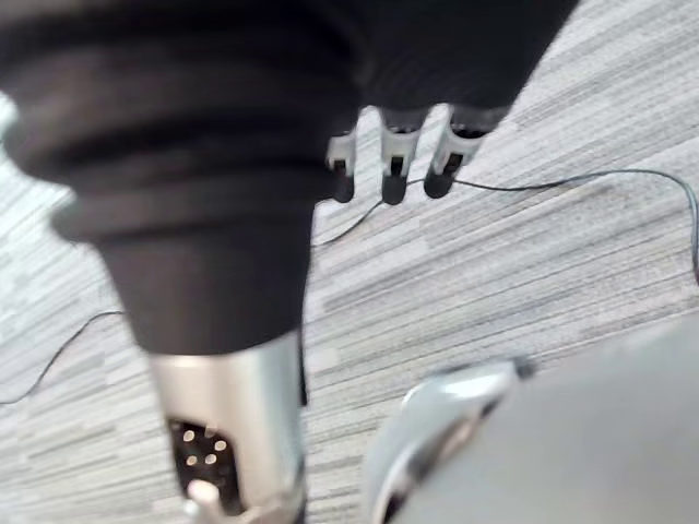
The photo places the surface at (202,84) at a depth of 4.2 cm.
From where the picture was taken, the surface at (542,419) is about 21.4 cm away.
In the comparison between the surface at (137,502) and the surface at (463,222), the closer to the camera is the surface at (463,222).
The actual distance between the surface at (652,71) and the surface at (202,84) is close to 80.1 cm.
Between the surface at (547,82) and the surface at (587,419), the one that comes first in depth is the surface at (587,419).
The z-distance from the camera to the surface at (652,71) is 53.5 cm.
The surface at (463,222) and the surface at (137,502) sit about 100.6 cm from each other.
